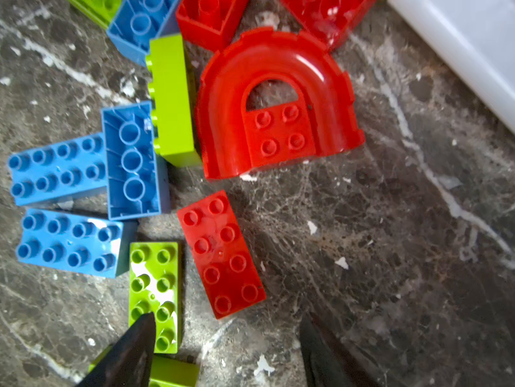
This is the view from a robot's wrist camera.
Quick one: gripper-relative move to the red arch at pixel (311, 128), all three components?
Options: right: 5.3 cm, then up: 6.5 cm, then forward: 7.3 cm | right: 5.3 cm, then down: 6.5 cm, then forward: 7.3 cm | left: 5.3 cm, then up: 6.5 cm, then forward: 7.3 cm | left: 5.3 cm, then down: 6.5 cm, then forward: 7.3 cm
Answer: right: 5.3 cm, then up: 6.5 cm, then forward: 7.3 cm
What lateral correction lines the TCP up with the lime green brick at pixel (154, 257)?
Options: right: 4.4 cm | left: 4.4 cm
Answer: left: 4.4 cm
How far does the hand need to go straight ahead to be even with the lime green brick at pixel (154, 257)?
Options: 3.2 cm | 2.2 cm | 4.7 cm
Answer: 4.7 cm
